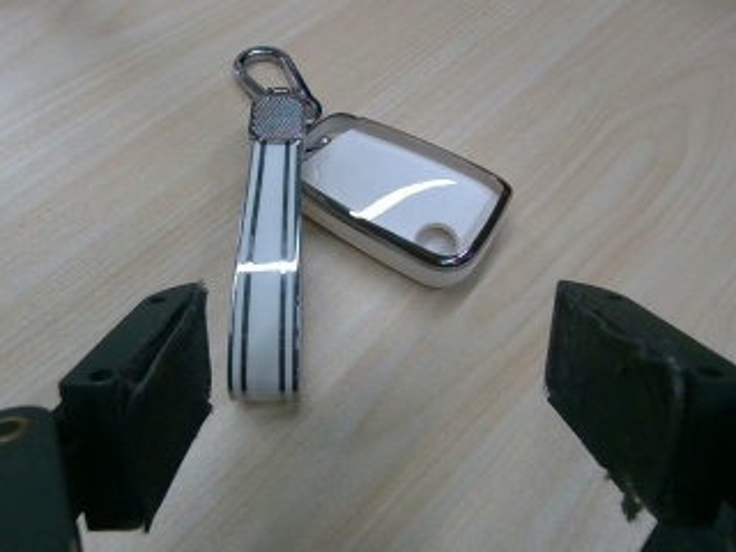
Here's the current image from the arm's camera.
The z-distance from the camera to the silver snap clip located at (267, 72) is 19 centimeters.
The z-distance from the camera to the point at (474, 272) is 15 centimeters.
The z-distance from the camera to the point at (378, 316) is 15 centimeters.
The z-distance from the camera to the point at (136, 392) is 7 centimeters.
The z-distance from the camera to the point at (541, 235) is 16 centimeters.
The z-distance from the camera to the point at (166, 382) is 8 centimeters.
